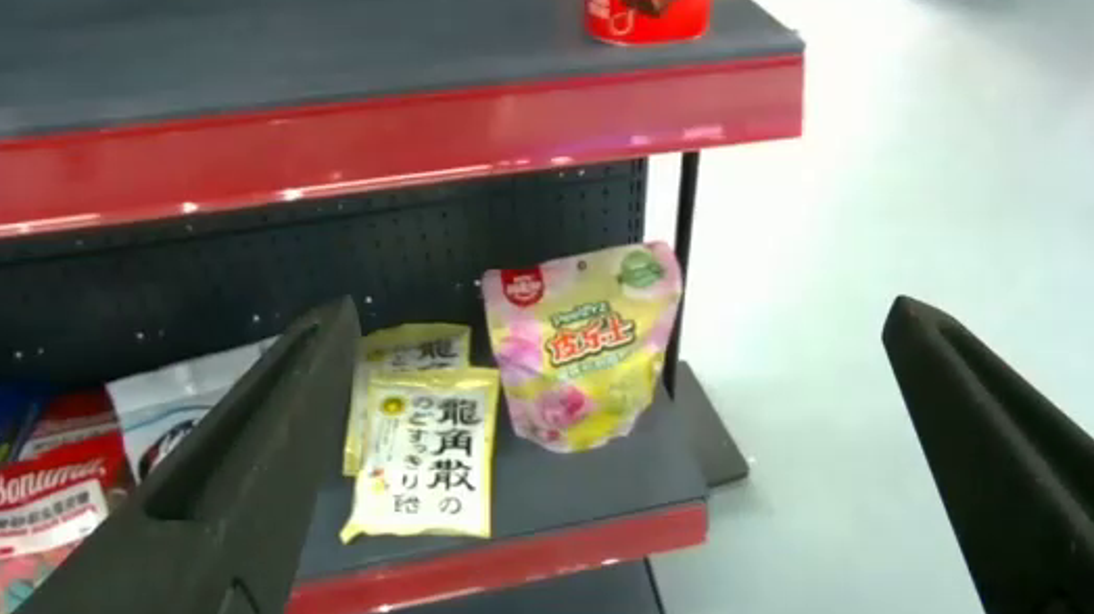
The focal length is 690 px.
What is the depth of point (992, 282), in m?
1.596
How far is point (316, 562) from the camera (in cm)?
60.0
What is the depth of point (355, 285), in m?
0.745
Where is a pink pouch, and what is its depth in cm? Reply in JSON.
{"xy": [579, 345], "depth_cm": 60.2}
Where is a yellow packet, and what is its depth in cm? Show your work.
Position in the image: (422, 450)
Edges: (365, 452), (492, 460)
Size in pixels = sqrt((492 - 365)**2 + (460 - 452)**2) = 127 px
True size ~ 11.9 cm
Distance = focal length * true size / size in pixels = 690 * 11.9 / 127 = 64.7 cm
